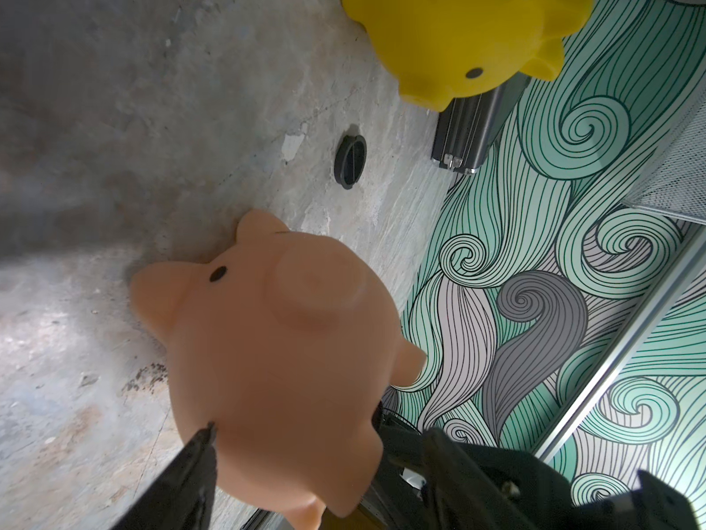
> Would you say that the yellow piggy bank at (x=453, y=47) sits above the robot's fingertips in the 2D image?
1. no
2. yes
2.
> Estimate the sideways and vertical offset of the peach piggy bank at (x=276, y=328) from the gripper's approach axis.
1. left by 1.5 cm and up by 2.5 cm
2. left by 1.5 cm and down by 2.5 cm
1.
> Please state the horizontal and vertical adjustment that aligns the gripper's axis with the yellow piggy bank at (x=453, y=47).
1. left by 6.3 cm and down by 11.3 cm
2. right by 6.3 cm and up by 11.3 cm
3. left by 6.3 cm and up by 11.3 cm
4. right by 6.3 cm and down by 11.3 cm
2.
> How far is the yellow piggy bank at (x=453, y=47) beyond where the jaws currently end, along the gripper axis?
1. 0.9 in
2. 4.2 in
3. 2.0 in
2.
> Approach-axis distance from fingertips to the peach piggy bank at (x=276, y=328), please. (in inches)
0.8 in
